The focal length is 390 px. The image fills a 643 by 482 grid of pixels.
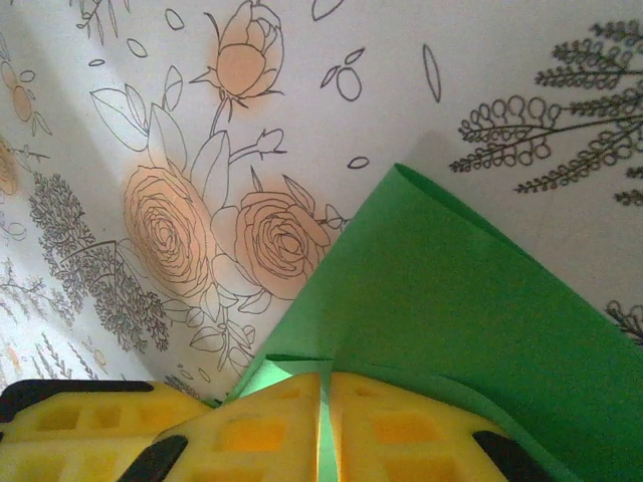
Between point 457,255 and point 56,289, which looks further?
point 56,289

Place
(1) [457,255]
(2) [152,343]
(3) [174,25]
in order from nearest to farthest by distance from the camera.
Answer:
(1) [457,255]
(3) [174,25]
(2) [152,343]

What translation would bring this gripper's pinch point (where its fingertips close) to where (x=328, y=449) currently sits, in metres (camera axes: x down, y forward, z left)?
(0.016, 0.003, 0.000)

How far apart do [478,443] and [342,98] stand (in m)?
0.06

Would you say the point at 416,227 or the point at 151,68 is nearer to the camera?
the point at 416,227

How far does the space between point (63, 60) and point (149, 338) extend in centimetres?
9.1

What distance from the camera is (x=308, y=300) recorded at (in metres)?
0.09

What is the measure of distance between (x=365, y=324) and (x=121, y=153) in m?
0.08

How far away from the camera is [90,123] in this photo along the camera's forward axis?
114mm

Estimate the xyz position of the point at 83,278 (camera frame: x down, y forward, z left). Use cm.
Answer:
(1.5, 15.0, 9.3)

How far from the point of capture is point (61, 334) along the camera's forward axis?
183 mm

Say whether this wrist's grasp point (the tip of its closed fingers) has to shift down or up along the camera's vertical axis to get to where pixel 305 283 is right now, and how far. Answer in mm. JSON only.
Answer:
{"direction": "up", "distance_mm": 26}

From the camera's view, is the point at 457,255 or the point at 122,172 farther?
the point at 122,172

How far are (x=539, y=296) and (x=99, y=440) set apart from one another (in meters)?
0.11

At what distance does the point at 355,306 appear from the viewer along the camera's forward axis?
0.257 feet

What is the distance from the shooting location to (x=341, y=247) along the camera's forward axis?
0.08 meters

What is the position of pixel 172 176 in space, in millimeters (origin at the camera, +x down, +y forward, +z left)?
(-17, 101, 39)

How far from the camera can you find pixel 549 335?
60 millimetres

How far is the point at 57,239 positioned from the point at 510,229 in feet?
0.53

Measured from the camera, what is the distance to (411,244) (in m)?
0.07

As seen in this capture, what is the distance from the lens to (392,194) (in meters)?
0.07

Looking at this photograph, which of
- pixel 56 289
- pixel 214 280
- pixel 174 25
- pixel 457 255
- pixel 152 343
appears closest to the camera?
pixel 457 255

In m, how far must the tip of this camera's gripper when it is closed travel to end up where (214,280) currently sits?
0.04

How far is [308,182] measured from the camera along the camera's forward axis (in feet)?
0.26

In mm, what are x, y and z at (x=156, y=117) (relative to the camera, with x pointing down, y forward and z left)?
(-31, 98, 42)

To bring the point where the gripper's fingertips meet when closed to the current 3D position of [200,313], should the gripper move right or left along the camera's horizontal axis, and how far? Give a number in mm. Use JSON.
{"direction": "left", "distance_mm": 37}
